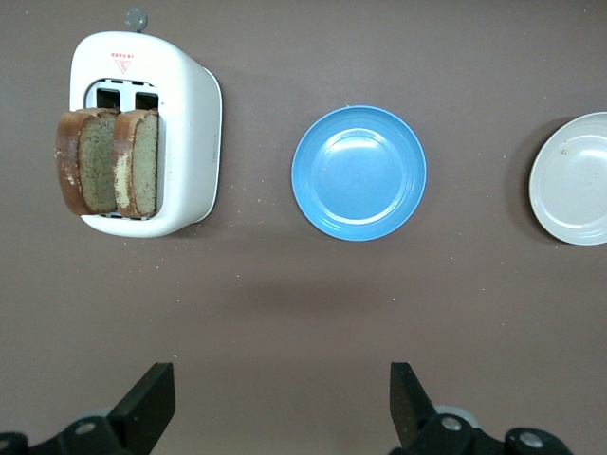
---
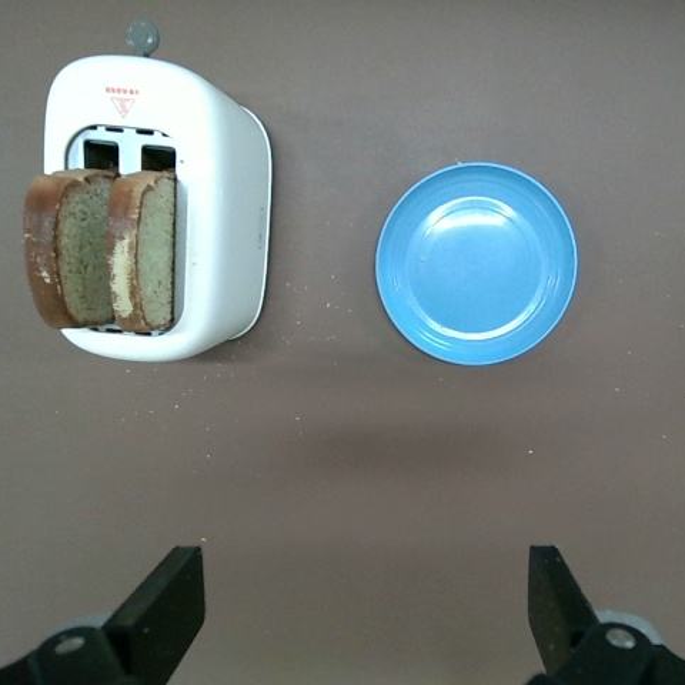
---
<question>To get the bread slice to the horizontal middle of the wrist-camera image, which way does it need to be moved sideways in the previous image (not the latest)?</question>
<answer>right</answer>
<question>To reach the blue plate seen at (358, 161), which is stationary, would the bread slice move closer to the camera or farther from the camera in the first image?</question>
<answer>farther</answer>
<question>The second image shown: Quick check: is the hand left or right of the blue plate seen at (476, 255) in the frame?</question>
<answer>left</answer>
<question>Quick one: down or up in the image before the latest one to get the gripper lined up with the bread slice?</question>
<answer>up</answer>
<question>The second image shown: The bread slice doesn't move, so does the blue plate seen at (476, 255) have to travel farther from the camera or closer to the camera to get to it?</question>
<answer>closer</answer>
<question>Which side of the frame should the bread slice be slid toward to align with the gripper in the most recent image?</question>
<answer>right</answer>
